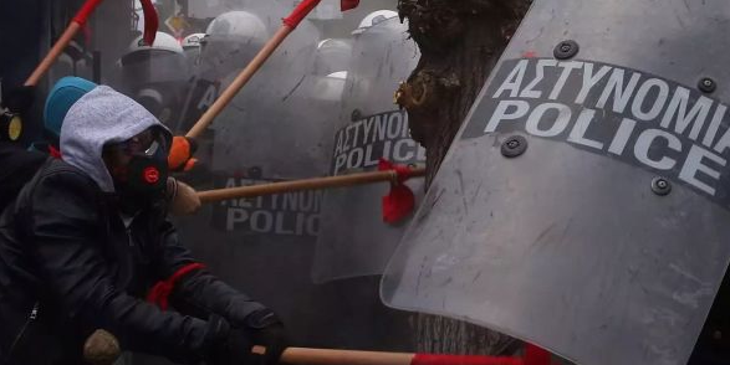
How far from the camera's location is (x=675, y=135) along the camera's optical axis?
2.26 meters

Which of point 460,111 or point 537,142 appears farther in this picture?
point 460,111

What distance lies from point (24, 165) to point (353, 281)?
6.11ft

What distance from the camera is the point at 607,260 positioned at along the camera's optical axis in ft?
7.15

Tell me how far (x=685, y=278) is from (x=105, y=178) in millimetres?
1410

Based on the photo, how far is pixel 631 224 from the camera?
220 cm

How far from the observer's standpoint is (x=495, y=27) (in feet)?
10.9

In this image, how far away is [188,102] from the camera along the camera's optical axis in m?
5.81

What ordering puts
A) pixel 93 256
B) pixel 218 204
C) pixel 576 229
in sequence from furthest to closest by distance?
pixel 218 204
pixel 93 256
pixel 576 229

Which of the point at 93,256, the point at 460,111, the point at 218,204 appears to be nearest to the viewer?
the point at 93,256

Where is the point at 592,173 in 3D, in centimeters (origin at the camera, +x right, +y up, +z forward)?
(43, 2, 224)

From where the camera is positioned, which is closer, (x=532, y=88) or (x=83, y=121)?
(x=532, y=88)

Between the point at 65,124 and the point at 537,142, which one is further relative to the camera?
the point at 65,124

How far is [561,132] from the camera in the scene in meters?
2.30

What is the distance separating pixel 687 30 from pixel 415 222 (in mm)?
672

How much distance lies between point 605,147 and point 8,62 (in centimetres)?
313

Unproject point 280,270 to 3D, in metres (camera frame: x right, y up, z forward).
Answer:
(-0.38, -0.39, 5.19)

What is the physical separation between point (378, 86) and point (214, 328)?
2.02 m

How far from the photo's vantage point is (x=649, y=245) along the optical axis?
2186 millimetres

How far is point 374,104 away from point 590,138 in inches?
91.1

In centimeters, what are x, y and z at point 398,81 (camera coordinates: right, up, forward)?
(13, 39, 450)

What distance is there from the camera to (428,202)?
2426 millimetres

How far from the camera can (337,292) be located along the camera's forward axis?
4.82 metres
